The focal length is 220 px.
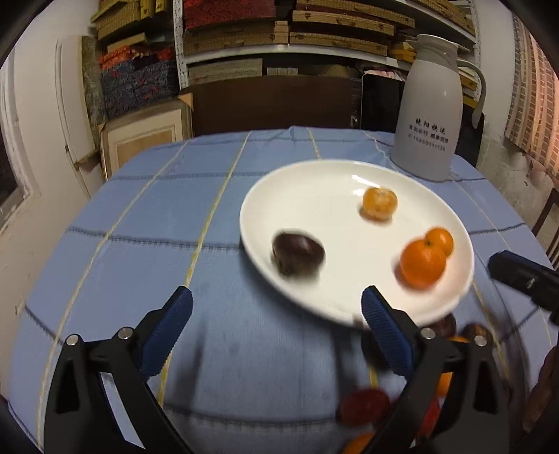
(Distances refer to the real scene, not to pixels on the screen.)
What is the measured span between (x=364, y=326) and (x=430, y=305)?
7.8 cm

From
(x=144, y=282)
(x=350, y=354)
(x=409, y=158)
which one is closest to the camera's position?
(x=350, y=354)

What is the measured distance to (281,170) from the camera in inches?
10.73

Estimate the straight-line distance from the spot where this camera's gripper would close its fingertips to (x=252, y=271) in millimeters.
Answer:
73

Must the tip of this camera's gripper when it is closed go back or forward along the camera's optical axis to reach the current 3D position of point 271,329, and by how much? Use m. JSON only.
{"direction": "forward", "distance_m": 0.026}

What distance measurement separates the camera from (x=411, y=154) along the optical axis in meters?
0.339

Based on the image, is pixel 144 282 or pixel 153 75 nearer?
pixel 144 282

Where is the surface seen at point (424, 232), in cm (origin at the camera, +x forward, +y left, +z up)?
(22.1, -18.4, -0.2)

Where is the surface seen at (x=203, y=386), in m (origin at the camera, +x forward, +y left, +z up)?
(0.119, 0.053, -0.114)

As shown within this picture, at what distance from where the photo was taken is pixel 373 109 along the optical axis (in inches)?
35.82

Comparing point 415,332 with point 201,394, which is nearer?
point 415,332

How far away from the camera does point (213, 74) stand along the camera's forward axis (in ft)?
2.864

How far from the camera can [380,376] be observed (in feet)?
0.388

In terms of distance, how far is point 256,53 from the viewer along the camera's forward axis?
80.0cm

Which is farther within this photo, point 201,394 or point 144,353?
point 201,394

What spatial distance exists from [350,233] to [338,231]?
0.045ft

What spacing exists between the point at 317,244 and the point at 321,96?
1.044m

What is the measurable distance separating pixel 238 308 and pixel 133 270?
0.132 m

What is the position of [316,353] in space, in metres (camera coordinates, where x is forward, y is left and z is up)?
(0.139, -0.030, -0.092)

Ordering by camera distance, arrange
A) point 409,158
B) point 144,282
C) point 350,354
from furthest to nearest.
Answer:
point 409,158 → point 144,282 → point 350,354

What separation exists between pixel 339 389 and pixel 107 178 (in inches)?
57.86

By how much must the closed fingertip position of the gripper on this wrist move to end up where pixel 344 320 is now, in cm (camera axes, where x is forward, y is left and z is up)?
(-1.2, -4.2, -2.0)

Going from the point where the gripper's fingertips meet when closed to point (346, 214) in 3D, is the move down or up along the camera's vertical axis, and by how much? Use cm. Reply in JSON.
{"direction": "up", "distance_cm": 5.4}

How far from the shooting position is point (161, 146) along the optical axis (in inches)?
19.75

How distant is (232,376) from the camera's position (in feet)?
0.416

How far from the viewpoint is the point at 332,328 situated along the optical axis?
15.4 cm

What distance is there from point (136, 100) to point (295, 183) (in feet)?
4.243
